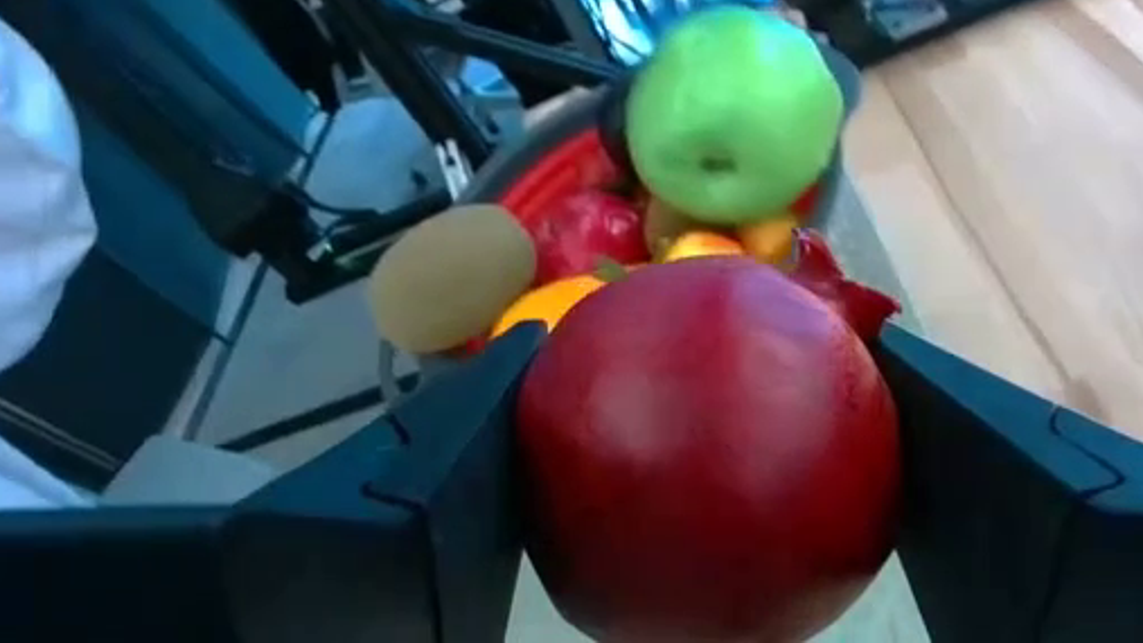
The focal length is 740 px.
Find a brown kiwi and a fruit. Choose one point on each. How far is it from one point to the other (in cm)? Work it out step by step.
Brown kiwi: pixel (454, 271), depth: about 28.6 cm
Fruit: pixel (709, 416), depth: about 7.7 cm
Offset across the image: about 8.0 cm
Depth offset = 28.6 - 7.7 = 20.9 cm
Straight-line distance = sqrt(offset across the image^2 + depth offset^2) = sqrt(8.0^2 + 20.9^2) = 22.4 cm
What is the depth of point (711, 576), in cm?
7.6
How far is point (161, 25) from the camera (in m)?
2.854
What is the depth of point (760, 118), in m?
0.246
